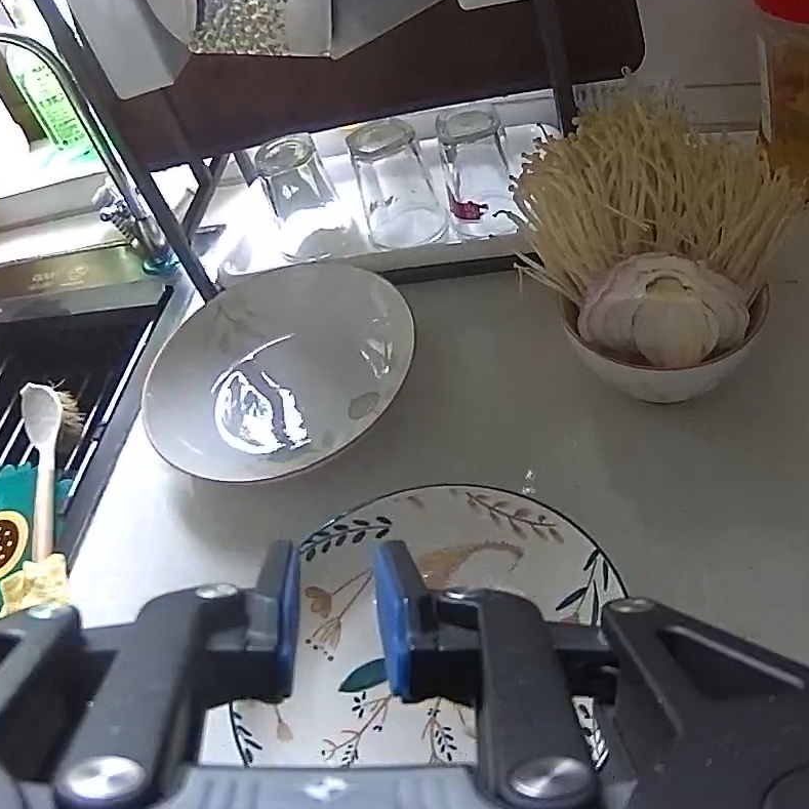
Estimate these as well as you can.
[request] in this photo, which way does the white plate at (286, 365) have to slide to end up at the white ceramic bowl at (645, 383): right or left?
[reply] Right.
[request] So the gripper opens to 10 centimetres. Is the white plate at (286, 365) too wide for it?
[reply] Yep.
